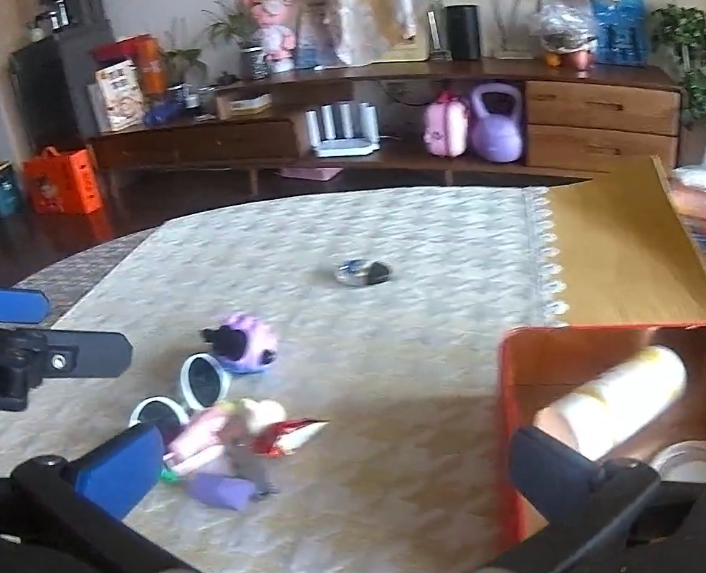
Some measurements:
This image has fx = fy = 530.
<question>What distance is there between the spot at pixel column 560, row 82 and the spot at pixel column 220, row 37? Use metres.</question>
<answer>1.47m</answer>
<question>What distance is there between the spot at pixel column 165, row 496 and the spot at pixel column 399, row 185? Use metres.</question>
<answer>1.80m</answer>
<question>What distance is there between the spot at pixel column 182, row 186 and the spot at pixel column 505, row 64? Use metres.</question>
<answer>1.53m</answer>
<question>Guess how far the spot at pixel column 165, row 496 is from the lens. Use metres.</question>
<answer>Around 0.33m.</answer>
